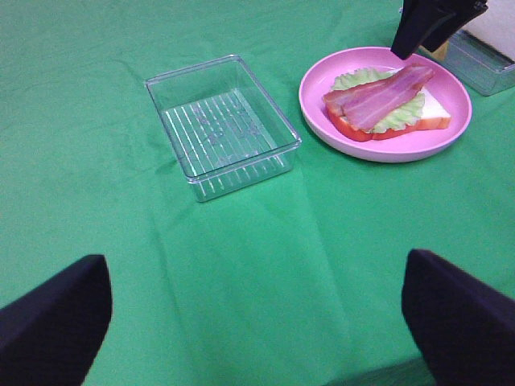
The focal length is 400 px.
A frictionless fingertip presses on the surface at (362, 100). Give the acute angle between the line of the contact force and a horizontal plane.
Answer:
89 degrees
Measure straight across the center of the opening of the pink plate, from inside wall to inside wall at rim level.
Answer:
7.8 inches
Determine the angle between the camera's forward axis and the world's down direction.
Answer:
38 degrees
